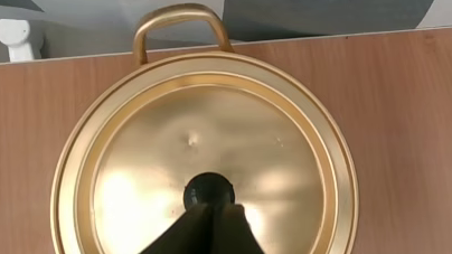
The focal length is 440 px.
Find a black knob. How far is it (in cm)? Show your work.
Position in the image: (208, 193)
Opposite edges: (183, 191), (232, 189)
Span in the image = √((232 - 183)² + (191 - 189)²) = 49 px
Physical span ≈ 2.6 cm
Distance = focal length · physical span / span in the image = 440 · 2.6 / 49 = 23.3 cm
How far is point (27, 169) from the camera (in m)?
0.307
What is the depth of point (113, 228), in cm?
24.5
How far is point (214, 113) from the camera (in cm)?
26.0
